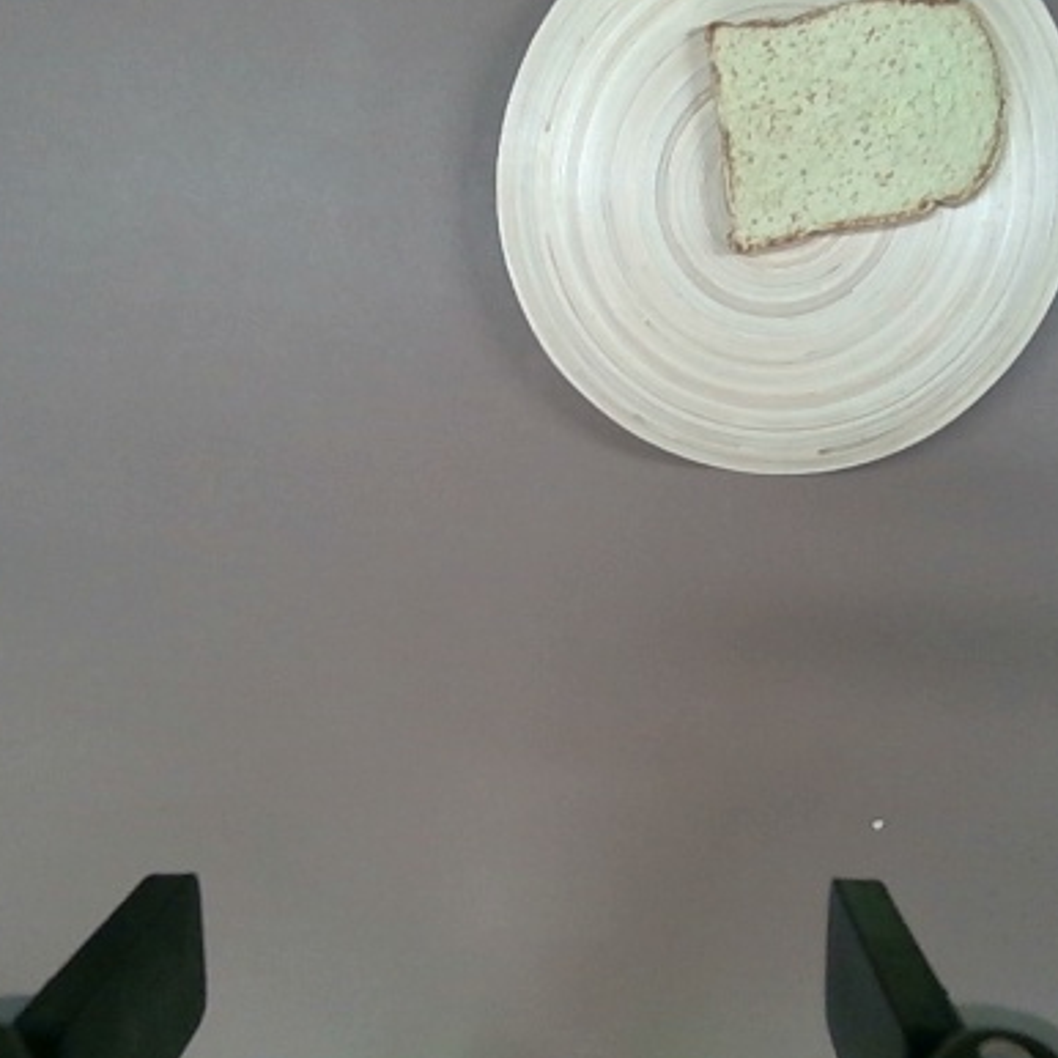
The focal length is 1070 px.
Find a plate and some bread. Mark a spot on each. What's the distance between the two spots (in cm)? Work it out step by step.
Plate: at (826, 352), depth ≈ 59.3 cm
Bread: at (862, 105), depth ≈ 54.6 cm
Gap in the image plane ≈ 12.0 cm
Depth gap = 59.3 - 54.6 = 4.7 cm
Distance = sqrt(gap in the image plane^2 + depth gap^2) = sqrt(12.0^2 + 4.7^2) = 12.9 cm
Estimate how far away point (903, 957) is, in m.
0.126
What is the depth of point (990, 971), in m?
0.680
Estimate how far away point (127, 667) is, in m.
0.674
